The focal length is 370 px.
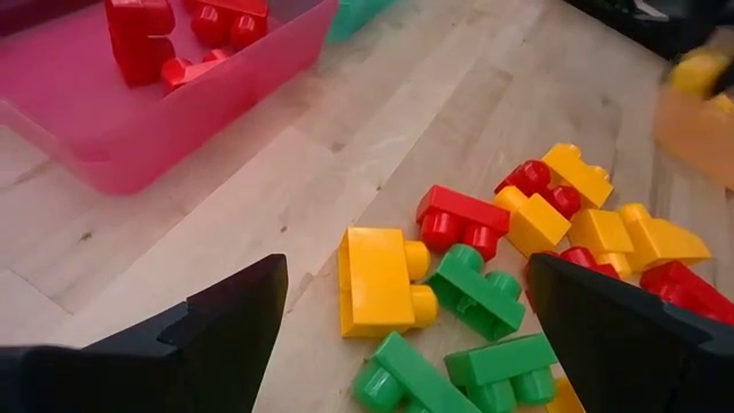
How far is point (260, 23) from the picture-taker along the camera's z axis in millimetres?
334

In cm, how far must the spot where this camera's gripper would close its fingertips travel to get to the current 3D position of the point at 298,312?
14.8

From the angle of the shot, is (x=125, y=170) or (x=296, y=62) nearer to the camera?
(x=125, y=170)

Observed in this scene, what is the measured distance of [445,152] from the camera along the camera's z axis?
1.143ft

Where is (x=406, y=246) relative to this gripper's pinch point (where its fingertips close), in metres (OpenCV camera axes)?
(0.015, 0.005, 0.143)

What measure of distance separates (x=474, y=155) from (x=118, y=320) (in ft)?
1.01

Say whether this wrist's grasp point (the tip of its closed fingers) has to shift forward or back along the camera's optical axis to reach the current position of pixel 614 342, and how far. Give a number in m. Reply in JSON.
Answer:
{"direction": "back", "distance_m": 0.038}

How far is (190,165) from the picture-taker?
10.73 inches

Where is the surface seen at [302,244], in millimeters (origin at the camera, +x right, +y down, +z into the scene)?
(-48, 24, 263)

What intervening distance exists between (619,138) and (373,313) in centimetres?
39.5

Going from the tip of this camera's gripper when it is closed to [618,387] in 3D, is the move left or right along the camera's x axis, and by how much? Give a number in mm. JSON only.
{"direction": "right", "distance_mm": 38}

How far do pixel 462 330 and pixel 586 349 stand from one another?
192mm

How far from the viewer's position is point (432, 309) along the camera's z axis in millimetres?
239

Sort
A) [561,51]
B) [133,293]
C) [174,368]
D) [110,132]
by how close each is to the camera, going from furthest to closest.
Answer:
[561,51], [133,293], [110,132], [174,368]

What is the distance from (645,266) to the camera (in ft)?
1.03

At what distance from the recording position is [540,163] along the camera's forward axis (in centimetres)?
32.2

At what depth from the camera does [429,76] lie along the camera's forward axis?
403 millimetres

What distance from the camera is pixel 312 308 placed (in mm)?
242

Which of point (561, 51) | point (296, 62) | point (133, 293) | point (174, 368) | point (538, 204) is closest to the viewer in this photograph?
point (174, 368)

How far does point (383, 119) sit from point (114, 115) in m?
0.22

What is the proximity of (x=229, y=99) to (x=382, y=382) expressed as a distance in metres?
0.22

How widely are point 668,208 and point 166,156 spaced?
0.48 meters

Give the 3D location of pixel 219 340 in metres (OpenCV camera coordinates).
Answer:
(-0.030, 0.026, 0.073)

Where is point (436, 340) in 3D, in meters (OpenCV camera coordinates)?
(0.045, 0.089, 0.254)

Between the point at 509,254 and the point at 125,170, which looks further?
the point at 509,254

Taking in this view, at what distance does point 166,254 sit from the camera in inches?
9.29

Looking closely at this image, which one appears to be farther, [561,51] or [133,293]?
[561,51]
